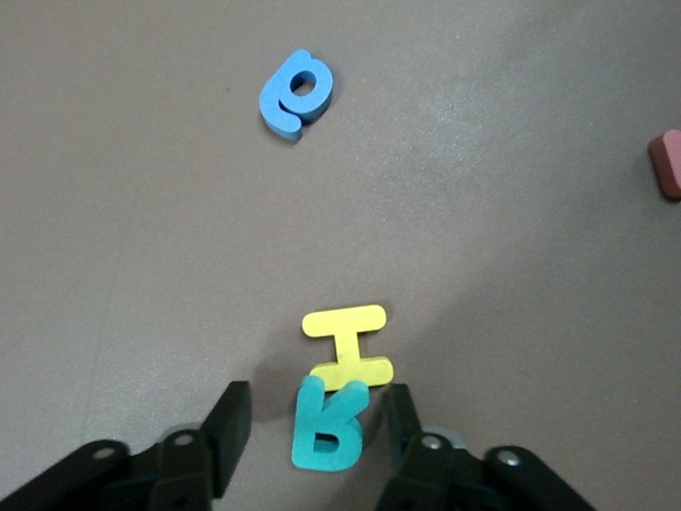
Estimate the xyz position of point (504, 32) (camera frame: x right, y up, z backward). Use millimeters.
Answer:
(68, 96, -172)

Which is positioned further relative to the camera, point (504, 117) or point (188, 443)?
point (504, 117)

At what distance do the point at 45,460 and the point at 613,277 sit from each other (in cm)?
23.4

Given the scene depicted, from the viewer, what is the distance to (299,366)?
0.16 metres

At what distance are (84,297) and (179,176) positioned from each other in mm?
63

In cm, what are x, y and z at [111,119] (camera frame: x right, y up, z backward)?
(-9.9, 6.0, -17.5)

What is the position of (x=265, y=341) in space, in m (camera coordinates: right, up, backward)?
(-0.031, -0.032, -0.162)

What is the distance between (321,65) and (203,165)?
63 mm

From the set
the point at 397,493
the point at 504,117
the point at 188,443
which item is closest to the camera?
the point at 397,493

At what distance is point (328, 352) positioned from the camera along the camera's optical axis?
0.16 metres

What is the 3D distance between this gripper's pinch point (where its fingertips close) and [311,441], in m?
0.02

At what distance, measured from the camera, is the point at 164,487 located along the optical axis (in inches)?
3.45

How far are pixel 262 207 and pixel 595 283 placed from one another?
0.14 metres

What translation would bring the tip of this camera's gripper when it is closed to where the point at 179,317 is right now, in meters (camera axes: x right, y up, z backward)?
(-0.056, 0.039, 0.000)

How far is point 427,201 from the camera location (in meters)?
0.17

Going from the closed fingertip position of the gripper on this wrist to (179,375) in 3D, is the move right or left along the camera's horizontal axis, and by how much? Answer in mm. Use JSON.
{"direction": "left", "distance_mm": 55}

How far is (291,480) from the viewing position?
0.16 m

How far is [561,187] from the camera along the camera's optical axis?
0.538 feet

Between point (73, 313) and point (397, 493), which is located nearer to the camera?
point (397, 493)

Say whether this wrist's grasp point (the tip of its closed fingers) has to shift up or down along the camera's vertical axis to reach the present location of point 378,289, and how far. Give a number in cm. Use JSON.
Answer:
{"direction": "up", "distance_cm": 5.1}

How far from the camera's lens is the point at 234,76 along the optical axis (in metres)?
0.17

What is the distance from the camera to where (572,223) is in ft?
0.53

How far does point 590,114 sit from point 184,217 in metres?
0.17

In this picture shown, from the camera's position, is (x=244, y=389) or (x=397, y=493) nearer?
(x=397, y=493)

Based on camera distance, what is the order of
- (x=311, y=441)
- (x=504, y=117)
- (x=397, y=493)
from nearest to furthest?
(x=397, y=493)
(x=311, y=441)
(x=504, y=117)

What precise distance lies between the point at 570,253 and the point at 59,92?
8.84 inches

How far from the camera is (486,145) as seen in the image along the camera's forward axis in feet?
0.55
